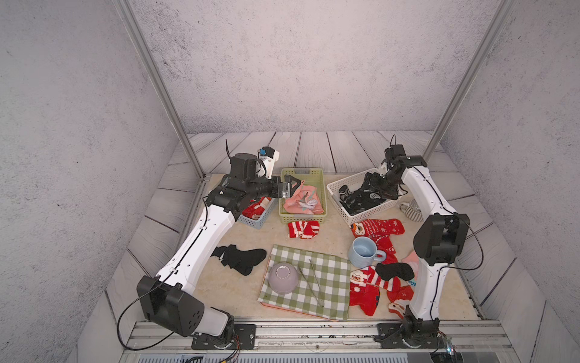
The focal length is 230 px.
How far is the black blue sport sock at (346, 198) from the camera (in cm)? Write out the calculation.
Opposite edges: (338, 190), (355, 206)
Actual size ≈ 11.1 cm
Size in pixels = sqrt((355 - 338)^2 + (206 - 190)^2) = 23 px
Distance from the camera = focal length * actual size / size in pixels = 230 * 11.1 / 23 = 111.0 cm
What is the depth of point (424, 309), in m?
0.625
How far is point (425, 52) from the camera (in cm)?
82.8
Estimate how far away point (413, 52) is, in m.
0.827
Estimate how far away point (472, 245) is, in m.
0.900
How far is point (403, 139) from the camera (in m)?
1.113
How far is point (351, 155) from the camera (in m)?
1.189
